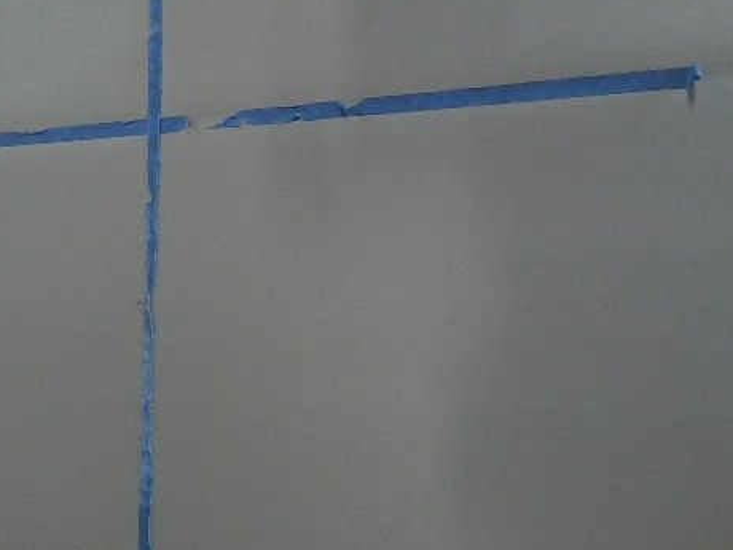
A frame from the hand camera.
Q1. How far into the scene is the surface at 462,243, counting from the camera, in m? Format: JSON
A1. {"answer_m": 0.388}

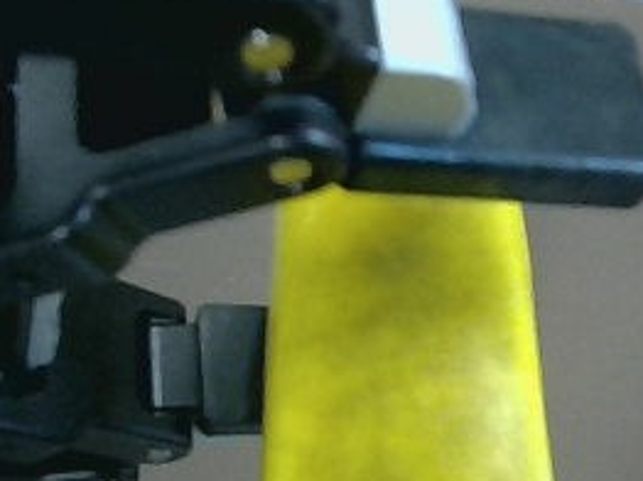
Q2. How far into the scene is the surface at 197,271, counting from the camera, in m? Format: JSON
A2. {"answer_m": 0.530}

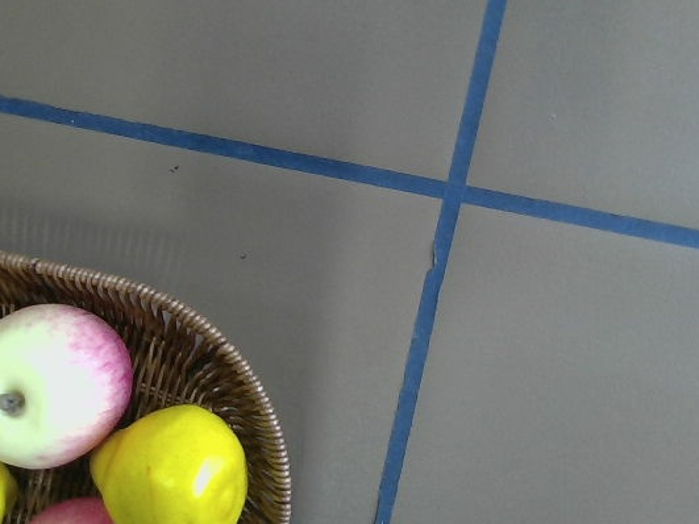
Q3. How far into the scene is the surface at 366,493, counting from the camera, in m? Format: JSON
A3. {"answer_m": 0.355}

